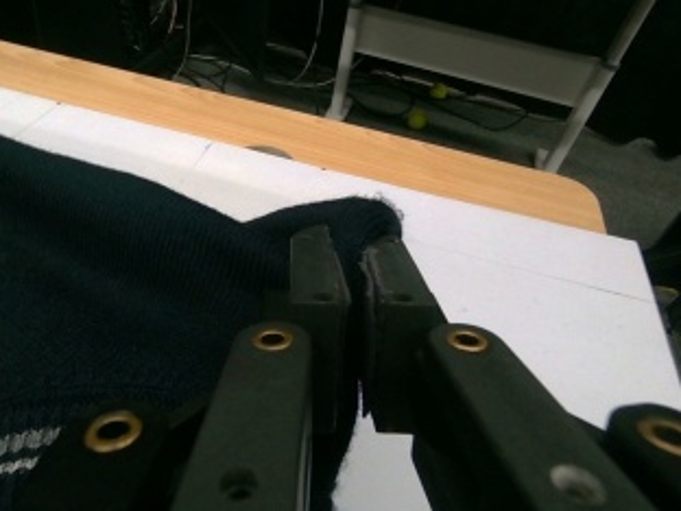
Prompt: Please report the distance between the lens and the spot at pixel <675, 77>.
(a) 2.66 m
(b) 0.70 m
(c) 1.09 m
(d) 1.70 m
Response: d

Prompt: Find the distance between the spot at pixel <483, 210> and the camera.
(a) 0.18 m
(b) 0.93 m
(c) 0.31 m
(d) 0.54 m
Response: c

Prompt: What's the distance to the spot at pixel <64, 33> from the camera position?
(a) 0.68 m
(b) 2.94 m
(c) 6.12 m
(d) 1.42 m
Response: d

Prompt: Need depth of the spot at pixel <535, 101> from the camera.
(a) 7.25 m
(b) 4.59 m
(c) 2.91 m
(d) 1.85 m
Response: d

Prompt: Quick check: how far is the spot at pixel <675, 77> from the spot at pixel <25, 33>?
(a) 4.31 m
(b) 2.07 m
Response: b

